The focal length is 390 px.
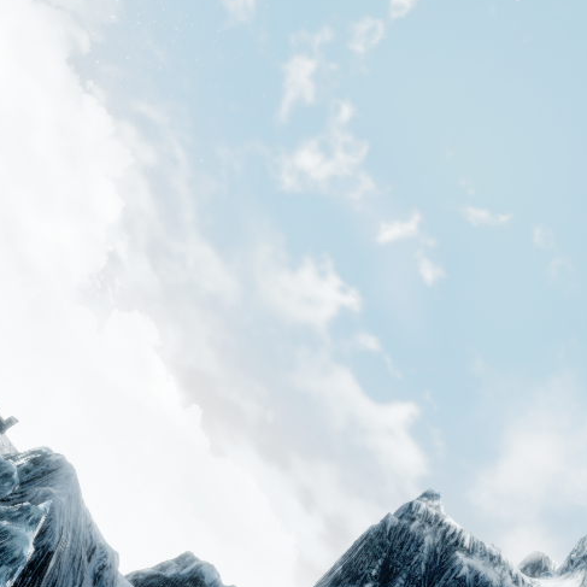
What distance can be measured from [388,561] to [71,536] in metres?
17.2

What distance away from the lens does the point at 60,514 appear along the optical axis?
885 cm

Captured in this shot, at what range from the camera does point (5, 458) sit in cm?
1060

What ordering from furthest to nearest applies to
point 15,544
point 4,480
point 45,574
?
point 4,480 → point 45,574 → point 15,544

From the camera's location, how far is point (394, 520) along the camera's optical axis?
75.8 feet

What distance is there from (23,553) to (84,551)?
4358 millimetres

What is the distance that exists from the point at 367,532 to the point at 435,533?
13.1 feet

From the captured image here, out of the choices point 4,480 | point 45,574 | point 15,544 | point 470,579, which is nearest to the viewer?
point 15,544

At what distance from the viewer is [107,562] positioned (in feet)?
37.3

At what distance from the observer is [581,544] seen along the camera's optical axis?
2811 cm

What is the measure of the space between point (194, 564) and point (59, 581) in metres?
11.7

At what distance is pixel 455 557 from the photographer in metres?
21.1

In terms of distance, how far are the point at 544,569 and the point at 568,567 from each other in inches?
382

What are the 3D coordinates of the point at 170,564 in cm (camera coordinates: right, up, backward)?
(-1115, -2518, -4008)

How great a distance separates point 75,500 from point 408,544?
60.5 feet

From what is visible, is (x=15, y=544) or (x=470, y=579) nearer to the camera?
(x=15, y=544)

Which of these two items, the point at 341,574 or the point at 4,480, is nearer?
the point at 4,480

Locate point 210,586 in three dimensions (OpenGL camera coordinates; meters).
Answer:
(-3.43, -12.66, -18.57)

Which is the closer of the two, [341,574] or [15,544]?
[15,544]

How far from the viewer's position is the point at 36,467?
33.1ft

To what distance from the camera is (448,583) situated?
1931 centimetres

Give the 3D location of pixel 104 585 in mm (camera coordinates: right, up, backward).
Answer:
(-4731, -7364, -11079)

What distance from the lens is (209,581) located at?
18.7 metres
